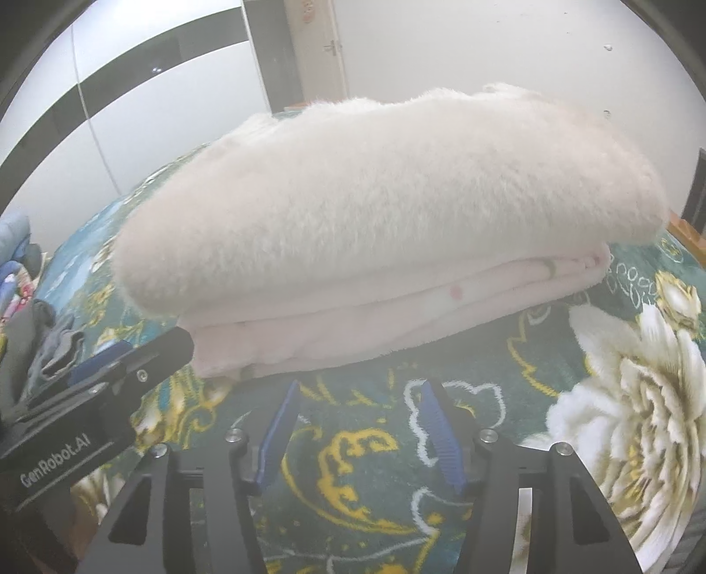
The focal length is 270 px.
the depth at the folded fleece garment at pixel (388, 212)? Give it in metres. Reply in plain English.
As far as I can tell, the folded fleece garment at pixel (388, 212) is 0.090 m from the camera.
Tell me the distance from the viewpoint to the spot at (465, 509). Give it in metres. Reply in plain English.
The spot at (465, 509) lies at roughly 0.093 m from the camera.
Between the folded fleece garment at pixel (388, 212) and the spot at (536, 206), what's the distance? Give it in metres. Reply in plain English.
Measured in 3D, the distance from the folded fleece garment at pixel (388, 212) to the spot at (536, 206) is 0.066 m.
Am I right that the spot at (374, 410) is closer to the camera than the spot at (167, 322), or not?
yes
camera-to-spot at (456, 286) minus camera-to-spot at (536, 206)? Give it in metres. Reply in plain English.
The depth gap between the spot at (536, 206) and the farther spot at (456, 286) is 0.041 m.
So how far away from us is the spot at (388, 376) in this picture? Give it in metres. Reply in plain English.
The camera sees the spot at (388, 376) at a depth of 0.146 m.
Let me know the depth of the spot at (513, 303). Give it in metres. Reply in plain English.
The camera sees the spot at (513, 303) at a depth of 0.144 m.
